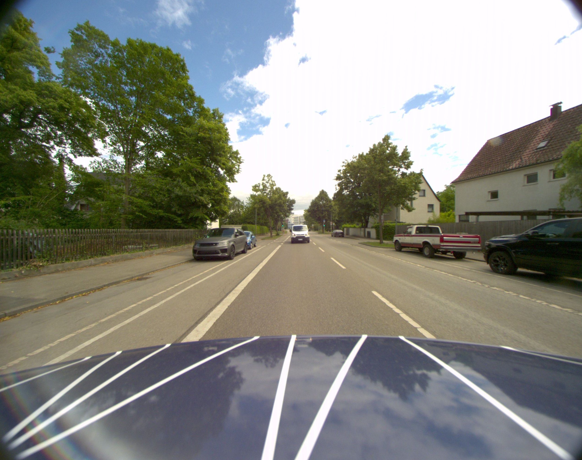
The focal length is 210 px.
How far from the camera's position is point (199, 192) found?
1579 centimetres

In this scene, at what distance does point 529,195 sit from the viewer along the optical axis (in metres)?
15.2

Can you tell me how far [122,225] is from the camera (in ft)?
50.6

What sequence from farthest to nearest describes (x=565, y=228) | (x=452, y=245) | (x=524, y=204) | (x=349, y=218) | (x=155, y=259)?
(x=349, y=218) → (x=524, y=204) → (x=155, y=259) → (x=452, y=245) → (x=565, y=228)

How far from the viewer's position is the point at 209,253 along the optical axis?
1019 centimetres

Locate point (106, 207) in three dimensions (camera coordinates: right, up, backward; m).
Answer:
(-13.33, 1.60, -15.40)

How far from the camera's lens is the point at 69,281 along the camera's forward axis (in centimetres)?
659

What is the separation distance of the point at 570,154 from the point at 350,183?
25.5 metres

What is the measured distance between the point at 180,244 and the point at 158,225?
3071 millimetres

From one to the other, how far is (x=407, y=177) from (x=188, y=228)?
20.0 metres

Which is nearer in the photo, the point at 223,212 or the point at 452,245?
the point at 452,245

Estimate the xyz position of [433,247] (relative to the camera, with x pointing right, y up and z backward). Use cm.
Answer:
(738, -89, -1070)

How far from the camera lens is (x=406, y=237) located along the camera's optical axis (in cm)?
1349

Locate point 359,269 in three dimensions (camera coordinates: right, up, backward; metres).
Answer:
(2.79, -1.59, -8.43)

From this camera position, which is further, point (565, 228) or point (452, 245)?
point (452, 245)

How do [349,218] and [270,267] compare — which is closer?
[270,267]

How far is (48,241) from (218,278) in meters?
5.60

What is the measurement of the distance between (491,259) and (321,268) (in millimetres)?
6205

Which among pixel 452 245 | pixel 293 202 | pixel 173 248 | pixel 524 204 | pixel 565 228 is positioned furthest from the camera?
pixel 293 202

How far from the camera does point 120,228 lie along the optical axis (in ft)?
50.3

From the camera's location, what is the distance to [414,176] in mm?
19330

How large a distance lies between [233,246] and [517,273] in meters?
11.5

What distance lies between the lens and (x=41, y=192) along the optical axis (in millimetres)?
18417
